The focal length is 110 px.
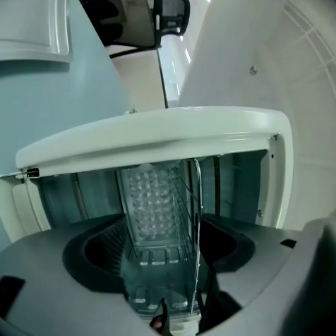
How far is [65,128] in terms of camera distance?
0.420 feet

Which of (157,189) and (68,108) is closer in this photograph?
(68,108)

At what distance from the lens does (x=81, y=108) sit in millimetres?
168

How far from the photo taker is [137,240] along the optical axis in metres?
0.33

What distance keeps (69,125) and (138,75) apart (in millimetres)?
721

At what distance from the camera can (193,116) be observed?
49 millimetres

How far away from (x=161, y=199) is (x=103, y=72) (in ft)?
1.56

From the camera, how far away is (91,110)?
0.21m

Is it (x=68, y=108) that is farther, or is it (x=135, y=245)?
(x=135, y=245)

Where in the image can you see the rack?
[197, 215]

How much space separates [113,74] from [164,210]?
0.59m

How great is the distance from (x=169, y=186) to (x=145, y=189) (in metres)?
0.07

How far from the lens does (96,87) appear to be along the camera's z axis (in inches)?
8.76

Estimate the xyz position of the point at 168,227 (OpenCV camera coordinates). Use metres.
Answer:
(0.003, 0.200, 0.333)

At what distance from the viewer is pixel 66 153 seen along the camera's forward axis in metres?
0.05

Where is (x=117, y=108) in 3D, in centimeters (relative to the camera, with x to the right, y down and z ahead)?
(-21.5, -25.4, 38.9)

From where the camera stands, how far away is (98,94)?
23.5cm

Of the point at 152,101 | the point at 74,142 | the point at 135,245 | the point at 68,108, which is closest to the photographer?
the point at 74,142
